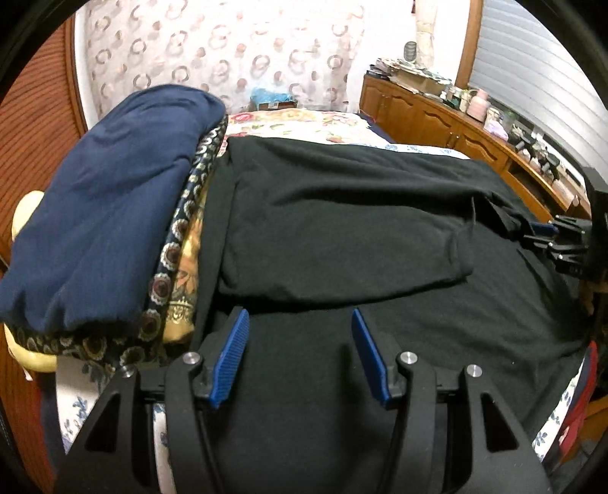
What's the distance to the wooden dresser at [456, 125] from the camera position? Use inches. 41.4in
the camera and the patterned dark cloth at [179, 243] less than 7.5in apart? Yes
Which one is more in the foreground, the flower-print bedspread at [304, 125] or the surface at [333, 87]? The flower-print bedspread at [304, 125]
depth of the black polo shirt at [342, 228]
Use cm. 19.7cm
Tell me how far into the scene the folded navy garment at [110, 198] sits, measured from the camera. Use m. 0.106m
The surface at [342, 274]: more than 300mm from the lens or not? No
